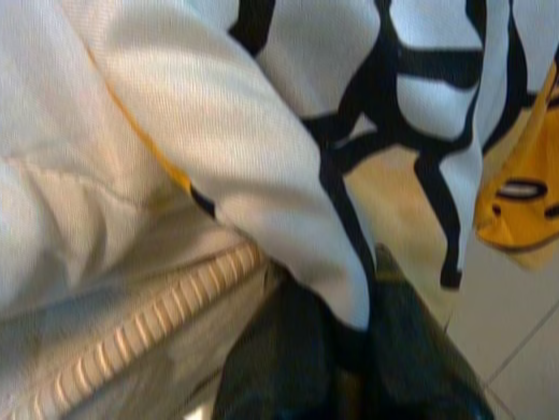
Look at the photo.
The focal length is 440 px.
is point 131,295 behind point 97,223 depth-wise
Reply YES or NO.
YES
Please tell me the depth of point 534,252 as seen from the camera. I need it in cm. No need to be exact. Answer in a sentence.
The image puts point 534,252 at a depth of 24 cm.
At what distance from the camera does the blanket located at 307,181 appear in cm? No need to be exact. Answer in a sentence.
Seen from the camera, the blanket located at 307,181 lies at a depth of 6 cm.
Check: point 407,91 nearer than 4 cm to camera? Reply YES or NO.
NO
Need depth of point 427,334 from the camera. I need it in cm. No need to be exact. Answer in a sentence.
The range from the camera to point 427,334 is 6 cm.
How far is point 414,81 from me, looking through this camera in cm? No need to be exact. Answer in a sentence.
Point 414,81 has a depth from the camera of 8 cm.
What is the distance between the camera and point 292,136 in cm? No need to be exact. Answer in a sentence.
The estimated depth of point 292,136 from the camera is 6 cm.
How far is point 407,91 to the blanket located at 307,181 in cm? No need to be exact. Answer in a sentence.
From point 407,91 to the blanket located at 307,181 it is 3 cm.
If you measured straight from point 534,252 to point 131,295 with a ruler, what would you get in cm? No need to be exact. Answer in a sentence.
As the crow flies, point 534,252 to point 131,295 is 23 cm.
